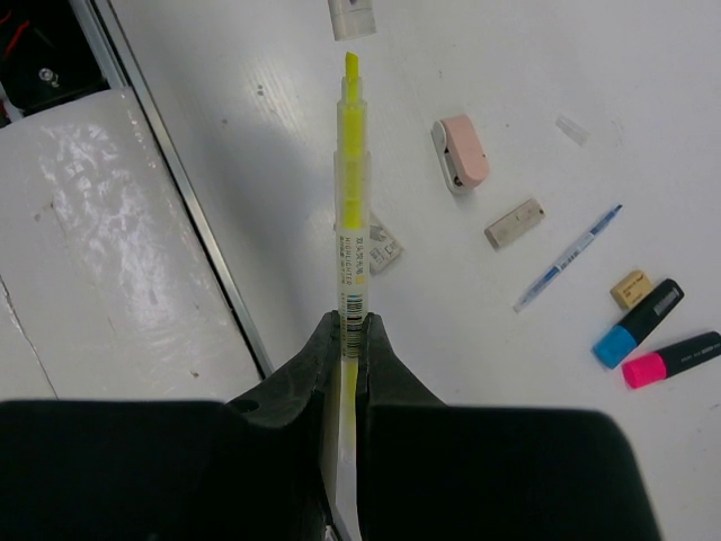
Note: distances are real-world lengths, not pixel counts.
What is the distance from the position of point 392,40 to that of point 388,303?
0.234m

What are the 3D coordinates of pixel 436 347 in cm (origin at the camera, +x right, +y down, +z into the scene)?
(5.8, 7.1, 38.8)

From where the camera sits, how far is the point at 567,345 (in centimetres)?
40.8

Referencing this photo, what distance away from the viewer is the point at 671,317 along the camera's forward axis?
427 mm

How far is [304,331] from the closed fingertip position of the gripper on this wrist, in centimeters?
23.0

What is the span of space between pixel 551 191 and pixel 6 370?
0.478 metres

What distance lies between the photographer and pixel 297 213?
37.3cm

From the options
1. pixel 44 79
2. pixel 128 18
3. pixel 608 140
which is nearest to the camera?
pixel 44 79

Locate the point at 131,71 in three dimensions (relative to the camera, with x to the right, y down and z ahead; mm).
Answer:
(-195, -160, 357)

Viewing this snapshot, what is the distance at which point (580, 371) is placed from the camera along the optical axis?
41.0cm

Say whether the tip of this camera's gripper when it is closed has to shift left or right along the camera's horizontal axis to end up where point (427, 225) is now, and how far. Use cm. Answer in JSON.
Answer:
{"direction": "right", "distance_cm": 5.6}

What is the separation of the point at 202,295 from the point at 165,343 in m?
0.047

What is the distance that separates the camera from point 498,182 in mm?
403

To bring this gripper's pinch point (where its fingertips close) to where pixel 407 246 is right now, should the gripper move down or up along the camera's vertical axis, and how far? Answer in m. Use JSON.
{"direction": "up", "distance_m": 0.037}

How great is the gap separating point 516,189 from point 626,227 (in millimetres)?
118

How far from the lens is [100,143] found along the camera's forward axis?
0.344 m

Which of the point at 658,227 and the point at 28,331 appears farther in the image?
the point at 658,227

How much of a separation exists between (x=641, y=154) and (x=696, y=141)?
6.5 cm

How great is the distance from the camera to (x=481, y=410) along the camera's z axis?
34 millimetres

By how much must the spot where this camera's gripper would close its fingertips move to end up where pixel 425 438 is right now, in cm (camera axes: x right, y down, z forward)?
(1.0, -0.7, -11.7)

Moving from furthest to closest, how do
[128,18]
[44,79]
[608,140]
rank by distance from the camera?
[608,140], [128,18], [44,79]

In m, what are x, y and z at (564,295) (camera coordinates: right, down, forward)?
(0.181, 0.027, 0.410)

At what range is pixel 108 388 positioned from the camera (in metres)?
0.342

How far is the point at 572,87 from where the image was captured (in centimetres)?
41.8

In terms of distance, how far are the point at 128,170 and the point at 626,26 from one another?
47.9 centimetres

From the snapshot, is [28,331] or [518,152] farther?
[518,152]
